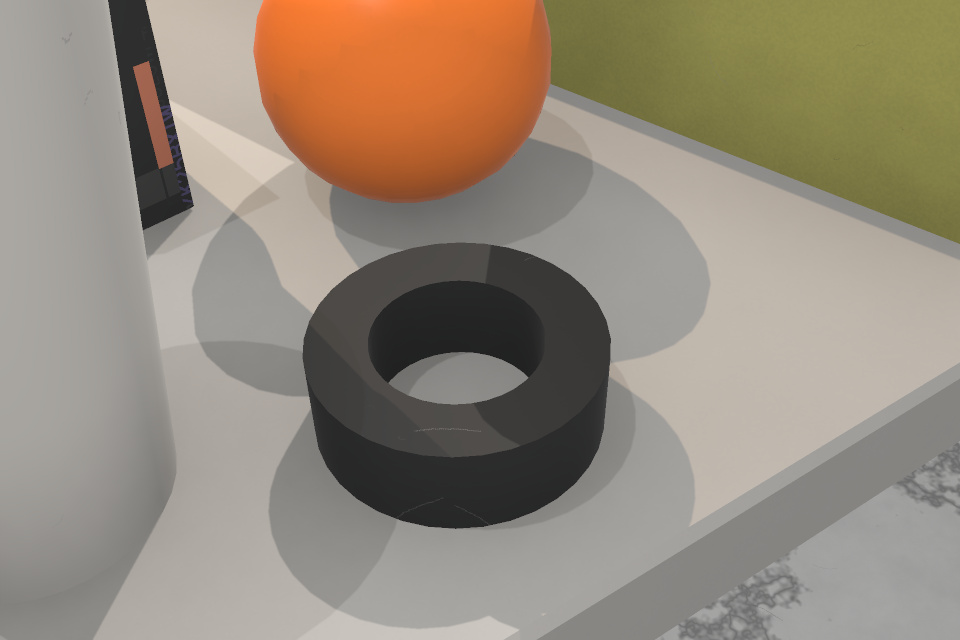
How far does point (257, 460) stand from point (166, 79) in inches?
5.64

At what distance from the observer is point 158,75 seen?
0.766ft

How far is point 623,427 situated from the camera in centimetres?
20.6

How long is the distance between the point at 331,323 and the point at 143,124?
0.238 feet

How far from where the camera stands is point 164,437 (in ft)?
0.617

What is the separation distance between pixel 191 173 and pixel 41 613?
12.3 centimetres

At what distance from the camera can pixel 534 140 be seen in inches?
10.93

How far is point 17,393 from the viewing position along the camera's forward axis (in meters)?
0.148

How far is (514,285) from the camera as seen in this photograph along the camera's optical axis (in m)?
0.208

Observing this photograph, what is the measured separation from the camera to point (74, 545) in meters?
0.175

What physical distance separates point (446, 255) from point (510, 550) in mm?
60

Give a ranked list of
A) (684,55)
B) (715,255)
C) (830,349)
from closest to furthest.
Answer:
(830,349) < (715,255) < (684,55)

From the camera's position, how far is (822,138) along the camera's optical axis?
25.3cm

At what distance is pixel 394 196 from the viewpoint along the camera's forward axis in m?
0.241

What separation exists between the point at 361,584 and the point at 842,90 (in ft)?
0.493

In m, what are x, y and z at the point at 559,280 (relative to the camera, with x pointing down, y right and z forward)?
(-0.007, 0.015, 0.209)

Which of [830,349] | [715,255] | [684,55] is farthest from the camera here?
[684,55]

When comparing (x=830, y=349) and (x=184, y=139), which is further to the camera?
(x=184, y=139)

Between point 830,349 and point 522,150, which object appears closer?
point 830,349

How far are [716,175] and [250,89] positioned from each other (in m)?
0.126

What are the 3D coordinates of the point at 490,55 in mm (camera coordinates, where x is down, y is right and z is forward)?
(-53, 2, 222)

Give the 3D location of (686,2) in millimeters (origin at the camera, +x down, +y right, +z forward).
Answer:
(-74, 48, 256)

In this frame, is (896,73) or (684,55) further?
(684,55)
